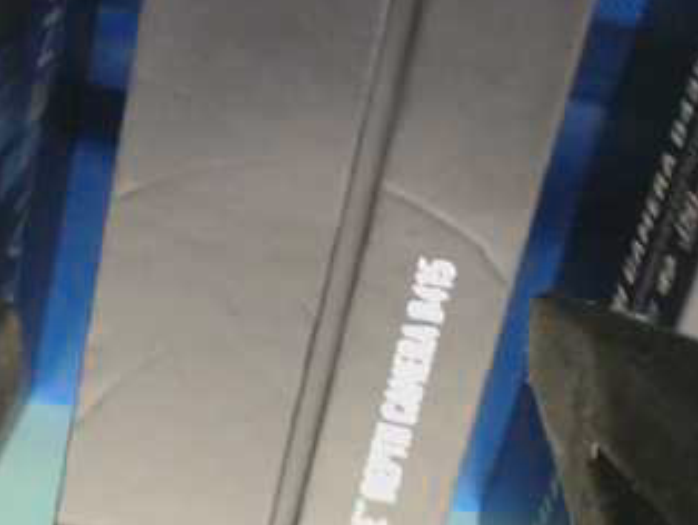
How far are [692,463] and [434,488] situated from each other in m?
0.087

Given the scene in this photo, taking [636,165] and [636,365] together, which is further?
[636,165]

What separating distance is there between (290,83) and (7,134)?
0.053m

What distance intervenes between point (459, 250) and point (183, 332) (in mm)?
39

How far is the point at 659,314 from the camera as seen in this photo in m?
0.199

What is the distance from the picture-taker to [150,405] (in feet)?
0.649

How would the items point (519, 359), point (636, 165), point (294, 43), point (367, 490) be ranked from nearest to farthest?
1. point (294, 43)
2. point (367, 490)
3. point (636, 165)
4. point (519, 359)

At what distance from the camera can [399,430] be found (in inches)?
7.72

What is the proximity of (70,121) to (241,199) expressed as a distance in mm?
95

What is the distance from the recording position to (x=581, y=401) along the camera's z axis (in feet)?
0.471

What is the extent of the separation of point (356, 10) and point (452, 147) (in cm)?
2.1

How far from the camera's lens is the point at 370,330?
0.191m

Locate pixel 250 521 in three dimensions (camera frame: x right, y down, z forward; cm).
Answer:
(-1.4, 3.7, 20.3)

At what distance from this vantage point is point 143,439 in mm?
200

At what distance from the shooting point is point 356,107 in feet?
0.593

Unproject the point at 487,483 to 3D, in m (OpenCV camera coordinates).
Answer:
(0.028, 0.045, 0.298)

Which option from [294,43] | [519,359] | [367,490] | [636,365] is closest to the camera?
[636,365]

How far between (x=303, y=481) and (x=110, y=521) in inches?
1.14

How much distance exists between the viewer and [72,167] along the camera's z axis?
0.286 m

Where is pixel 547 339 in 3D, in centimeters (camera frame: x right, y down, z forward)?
(2.1, 0.8, 15.4)

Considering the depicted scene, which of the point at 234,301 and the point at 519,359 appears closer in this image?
the point at 234,301

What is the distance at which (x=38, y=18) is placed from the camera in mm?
218

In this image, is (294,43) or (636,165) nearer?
(294,43)
